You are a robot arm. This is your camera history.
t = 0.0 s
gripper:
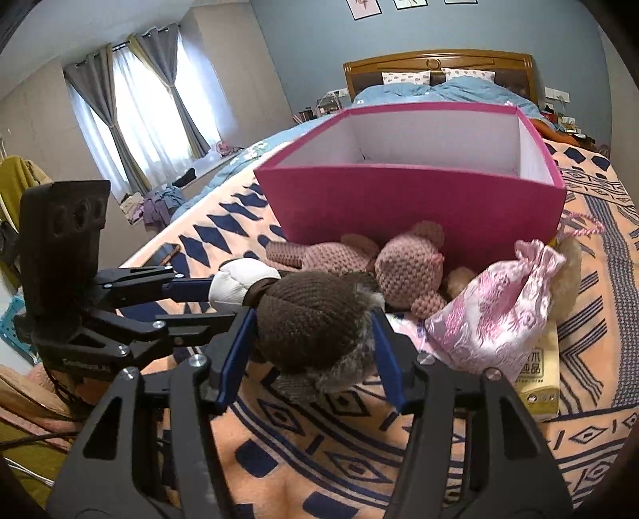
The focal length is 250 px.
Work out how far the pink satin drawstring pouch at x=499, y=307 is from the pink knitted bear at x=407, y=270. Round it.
7 cm
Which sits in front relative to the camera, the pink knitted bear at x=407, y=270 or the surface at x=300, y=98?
the pink knitted bear at x=407, y=270
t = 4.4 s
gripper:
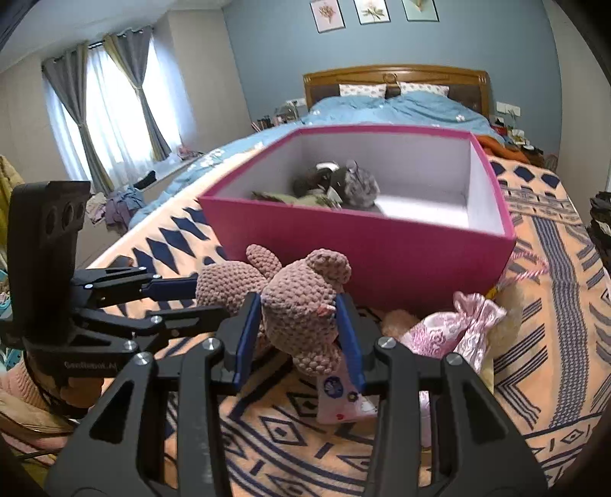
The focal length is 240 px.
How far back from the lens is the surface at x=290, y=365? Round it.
18 cm
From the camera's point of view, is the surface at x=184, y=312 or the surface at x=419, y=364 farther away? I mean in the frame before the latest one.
the surface at x=184, y=312
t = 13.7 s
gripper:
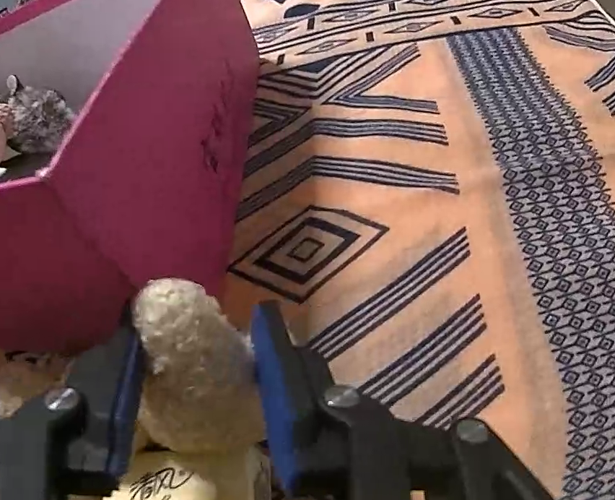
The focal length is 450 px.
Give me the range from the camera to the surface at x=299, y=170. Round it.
22 cm
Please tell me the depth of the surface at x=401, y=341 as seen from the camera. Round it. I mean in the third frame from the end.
9 cm
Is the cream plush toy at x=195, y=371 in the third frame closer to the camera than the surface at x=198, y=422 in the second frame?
no
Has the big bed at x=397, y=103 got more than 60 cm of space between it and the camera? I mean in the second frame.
yes
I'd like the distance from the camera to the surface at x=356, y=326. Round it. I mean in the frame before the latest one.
8 cm
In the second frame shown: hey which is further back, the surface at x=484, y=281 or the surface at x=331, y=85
the surface at x=331, y=85
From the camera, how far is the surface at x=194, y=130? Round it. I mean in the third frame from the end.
217 cm
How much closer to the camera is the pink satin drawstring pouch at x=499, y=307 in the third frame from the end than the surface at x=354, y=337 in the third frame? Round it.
6 cm
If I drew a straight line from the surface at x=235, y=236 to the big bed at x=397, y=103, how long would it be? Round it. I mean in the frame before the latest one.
166 cm
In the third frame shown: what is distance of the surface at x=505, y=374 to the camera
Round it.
14 cm
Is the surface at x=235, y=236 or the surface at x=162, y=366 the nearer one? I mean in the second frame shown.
the surface at x=162, y=366
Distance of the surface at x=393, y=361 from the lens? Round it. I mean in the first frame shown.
8 cm
